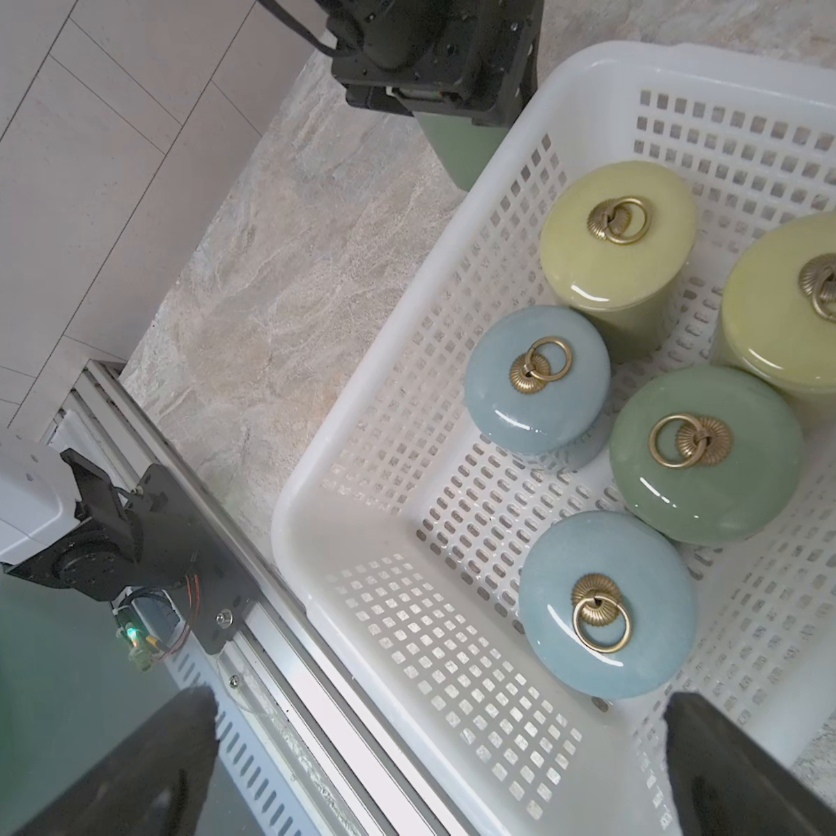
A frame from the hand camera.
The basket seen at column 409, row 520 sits 11.3 inches from the gripper's fingertips.
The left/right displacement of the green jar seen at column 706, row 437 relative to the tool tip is 4.7 inches right.
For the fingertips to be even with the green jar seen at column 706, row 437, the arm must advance 5.0 inches.
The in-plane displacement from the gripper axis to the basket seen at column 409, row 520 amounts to 1.1 inches left and 5.4 inches down.
